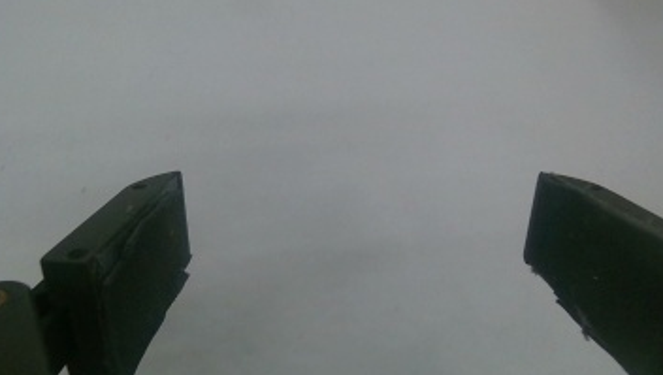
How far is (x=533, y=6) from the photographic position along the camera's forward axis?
24.9 cm

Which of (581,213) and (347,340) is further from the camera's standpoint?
(347,340)

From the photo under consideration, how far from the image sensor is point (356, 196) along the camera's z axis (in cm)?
15.6

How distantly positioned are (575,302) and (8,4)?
24.0cm

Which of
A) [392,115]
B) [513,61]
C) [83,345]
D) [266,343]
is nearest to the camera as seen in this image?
[83,345]

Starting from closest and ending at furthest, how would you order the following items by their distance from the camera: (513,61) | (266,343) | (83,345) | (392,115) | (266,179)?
(83,345)
(266,343)
(266,179)
(392,115)
(513,61)

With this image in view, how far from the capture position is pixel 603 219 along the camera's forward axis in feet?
0.260

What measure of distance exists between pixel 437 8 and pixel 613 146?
0.114 metres

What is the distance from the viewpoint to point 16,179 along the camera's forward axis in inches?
5.30

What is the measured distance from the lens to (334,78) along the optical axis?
187 millimetres

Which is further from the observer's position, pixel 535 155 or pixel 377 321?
pixel 535 155

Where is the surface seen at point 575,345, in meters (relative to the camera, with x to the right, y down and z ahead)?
(0.082, 0.053, 0.140)

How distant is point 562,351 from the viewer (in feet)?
0.453

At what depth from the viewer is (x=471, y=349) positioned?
5.23 inches

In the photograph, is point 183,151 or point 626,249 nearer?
point 626,249

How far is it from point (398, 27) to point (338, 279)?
5.63 inches

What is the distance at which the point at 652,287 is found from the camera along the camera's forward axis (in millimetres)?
70

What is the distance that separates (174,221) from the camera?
89mm

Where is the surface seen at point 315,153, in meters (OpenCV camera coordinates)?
(-0.007, -0.013, 0.163)

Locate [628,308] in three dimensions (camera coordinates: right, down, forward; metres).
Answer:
(0.053, 0.021, 0.074)

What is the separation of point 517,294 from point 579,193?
7.2cm

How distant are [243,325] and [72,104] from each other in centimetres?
11.0

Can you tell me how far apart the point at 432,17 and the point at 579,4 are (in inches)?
4.21
